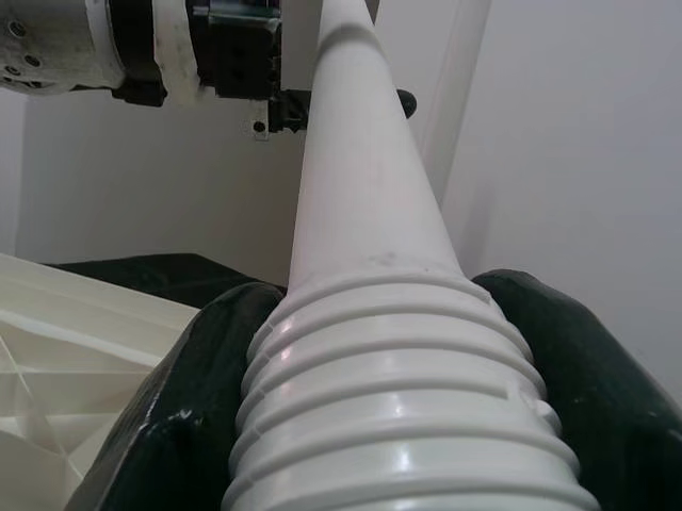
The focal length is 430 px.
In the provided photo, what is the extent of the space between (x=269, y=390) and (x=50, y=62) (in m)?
0.176

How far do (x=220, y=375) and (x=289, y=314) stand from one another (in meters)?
0.013

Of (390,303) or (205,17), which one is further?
(205,17)

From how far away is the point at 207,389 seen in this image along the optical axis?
6.1 centimetres

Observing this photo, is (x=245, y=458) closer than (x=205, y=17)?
Yes

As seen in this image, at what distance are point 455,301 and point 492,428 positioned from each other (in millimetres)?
17

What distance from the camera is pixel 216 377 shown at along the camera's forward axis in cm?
6.3

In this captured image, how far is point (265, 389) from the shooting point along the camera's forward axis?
0.060m

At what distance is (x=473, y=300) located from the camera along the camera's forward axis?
6.5cm

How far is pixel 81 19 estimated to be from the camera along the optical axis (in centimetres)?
15.8

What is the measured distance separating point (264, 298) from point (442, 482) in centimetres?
4.1

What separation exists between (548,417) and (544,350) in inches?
0.41

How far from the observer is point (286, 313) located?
0.067 meters

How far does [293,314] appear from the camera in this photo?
0.066 m

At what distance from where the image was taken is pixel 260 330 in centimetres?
6.8

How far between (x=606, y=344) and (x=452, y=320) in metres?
0.024

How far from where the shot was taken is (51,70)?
0.566 ft

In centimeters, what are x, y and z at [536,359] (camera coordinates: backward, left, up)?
(-6.8, -3.1, -1.7)

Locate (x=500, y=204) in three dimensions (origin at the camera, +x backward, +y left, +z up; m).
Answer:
(-0.568, -0.210, 0.060)

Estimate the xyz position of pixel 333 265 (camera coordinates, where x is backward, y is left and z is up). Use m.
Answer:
(-0.071, 0.001, -0.003)

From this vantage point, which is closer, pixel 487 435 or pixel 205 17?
pixel 487 435
